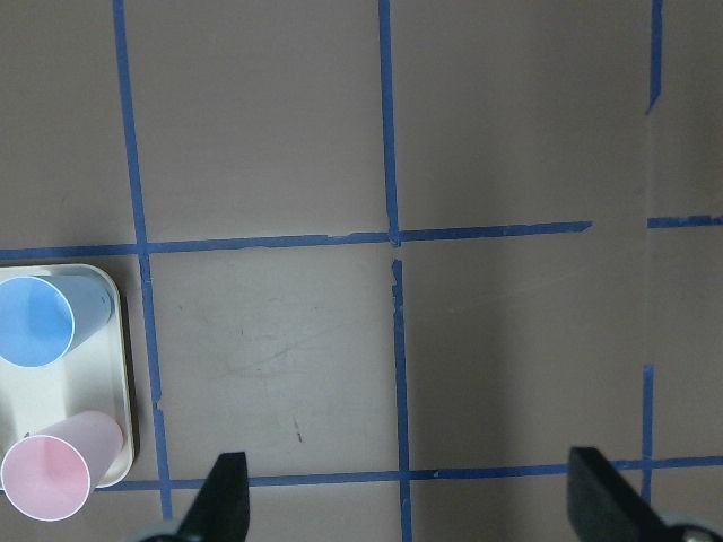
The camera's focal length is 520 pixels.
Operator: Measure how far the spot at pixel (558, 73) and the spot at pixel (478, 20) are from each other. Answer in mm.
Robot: 87 millimetres.
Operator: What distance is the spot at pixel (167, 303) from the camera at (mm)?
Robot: 506 millimetres.
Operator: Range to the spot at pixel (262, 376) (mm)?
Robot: 514 millimetres.
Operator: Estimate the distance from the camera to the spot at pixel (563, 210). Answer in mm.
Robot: 491 millimetres.
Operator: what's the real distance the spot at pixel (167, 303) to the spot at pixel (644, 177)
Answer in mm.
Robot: 466 millimetres.
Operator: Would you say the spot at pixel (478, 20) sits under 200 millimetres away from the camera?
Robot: No.
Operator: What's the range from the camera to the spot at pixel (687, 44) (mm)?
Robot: 472 millimetres.
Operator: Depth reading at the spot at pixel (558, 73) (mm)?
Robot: 476 millimetres.
